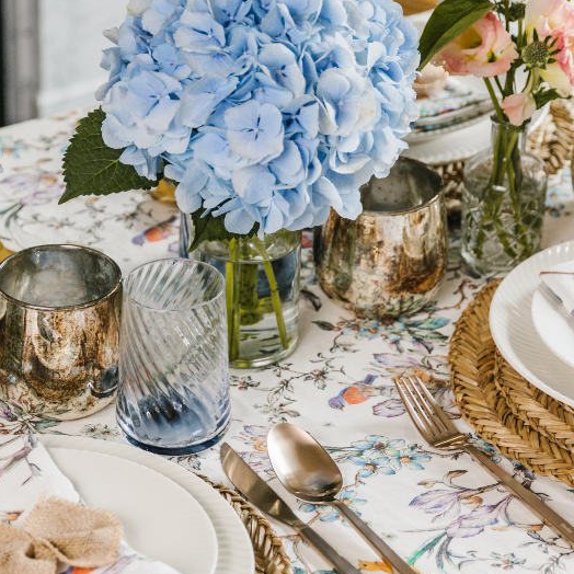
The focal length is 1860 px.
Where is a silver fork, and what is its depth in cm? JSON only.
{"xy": [456, 438], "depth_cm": 133.8}
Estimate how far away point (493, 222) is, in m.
1.538
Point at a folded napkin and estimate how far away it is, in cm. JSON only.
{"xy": [12, 502], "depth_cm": 119.2}
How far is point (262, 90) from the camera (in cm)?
121.7
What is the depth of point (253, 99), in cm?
122.1
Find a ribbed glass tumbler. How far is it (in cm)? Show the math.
Pixel: (172, 357)
Endpoints: (174, 259), (174, 456)
Size in pixels = 456 - 259 = 197 px
Actual size ≈ 13.9 cm
Distance from the camera = focal length · actual size / size in pixels = 1860 · 13.9 / 197 = 131.2 cm
